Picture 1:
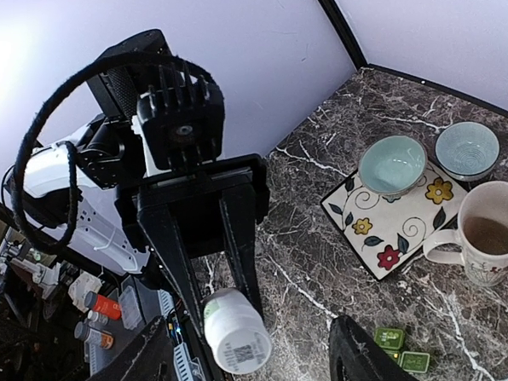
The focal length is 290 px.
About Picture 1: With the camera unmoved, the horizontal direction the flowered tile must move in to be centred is left.
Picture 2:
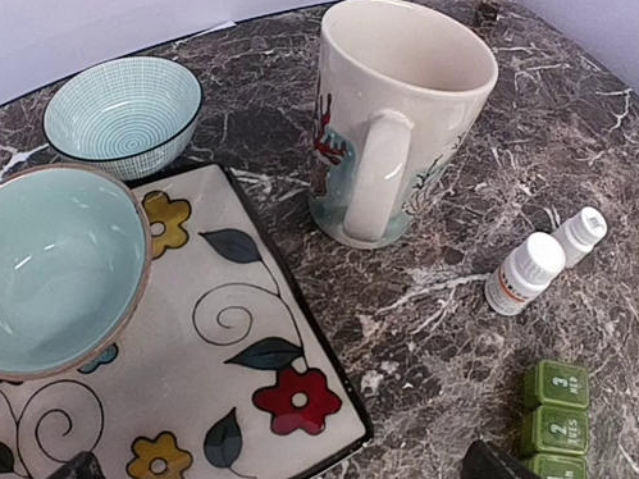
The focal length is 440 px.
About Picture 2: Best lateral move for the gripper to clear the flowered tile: right.
